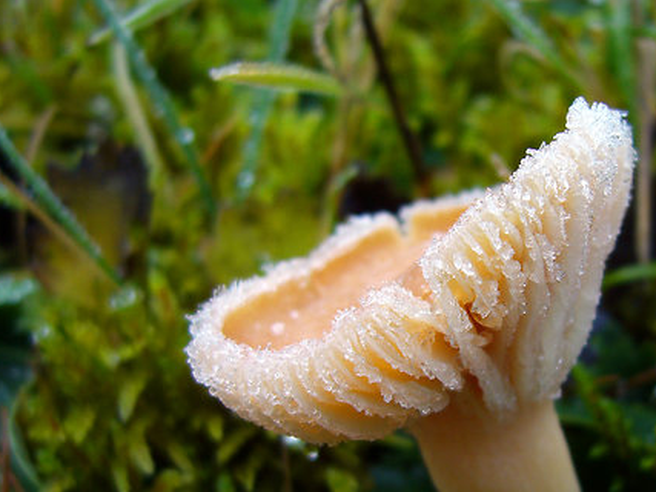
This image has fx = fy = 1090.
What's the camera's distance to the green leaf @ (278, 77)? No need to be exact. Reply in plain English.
The camera is 12 cm from the green leaf @ (278, 77).
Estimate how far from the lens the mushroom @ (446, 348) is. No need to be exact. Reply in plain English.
I'd estimate 9 cm.
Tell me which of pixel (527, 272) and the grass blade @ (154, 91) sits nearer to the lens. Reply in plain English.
pixel (527, 272)
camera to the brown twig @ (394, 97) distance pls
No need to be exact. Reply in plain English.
Estimated at 14 cm.
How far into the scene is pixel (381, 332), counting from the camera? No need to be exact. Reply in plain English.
Roughly 9 cm from the viewpoint.
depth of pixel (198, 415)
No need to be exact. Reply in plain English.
Roughly 12 cm.
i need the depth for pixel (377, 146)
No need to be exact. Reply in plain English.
It's about 16 cm away.
